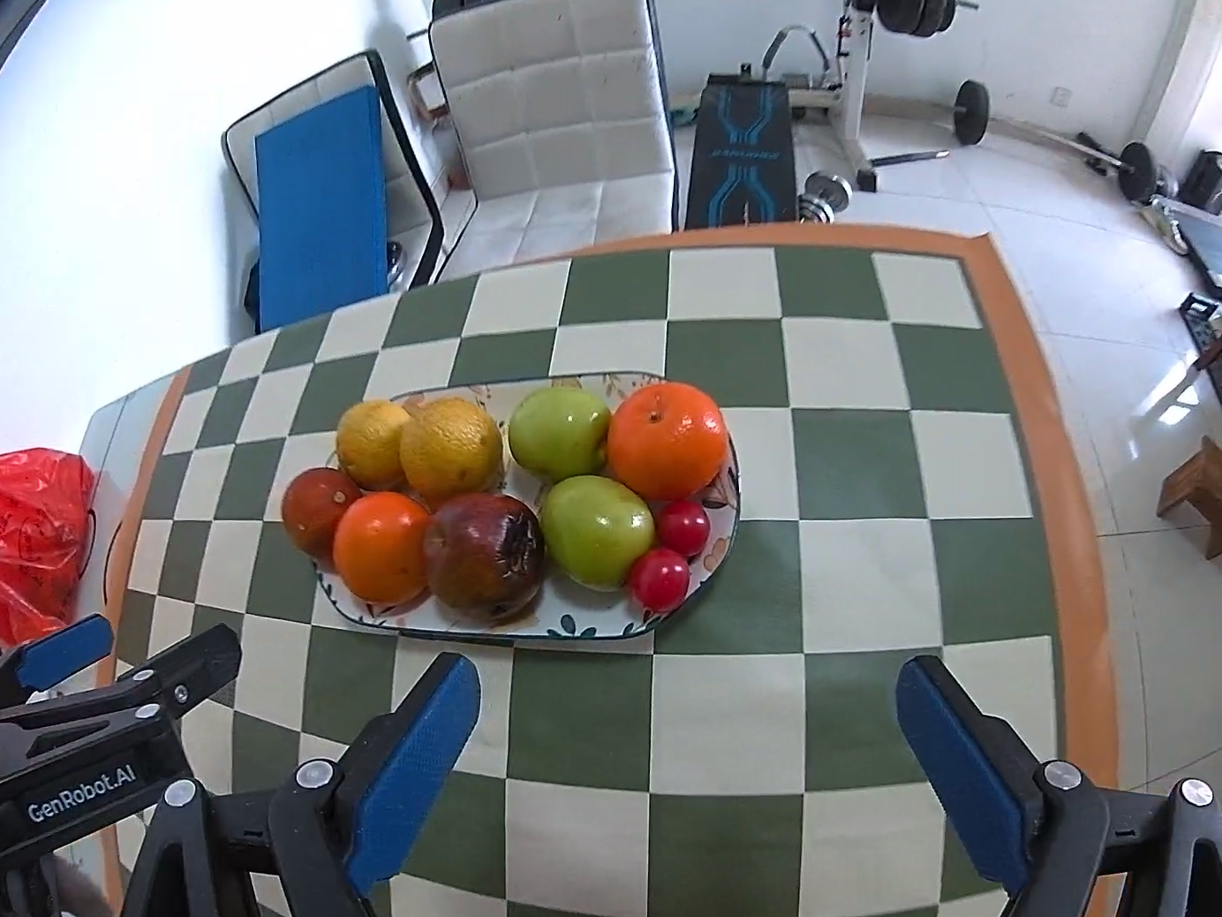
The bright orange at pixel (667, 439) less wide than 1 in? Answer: No.
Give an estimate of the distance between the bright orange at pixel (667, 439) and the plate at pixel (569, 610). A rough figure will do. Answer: 4 in.
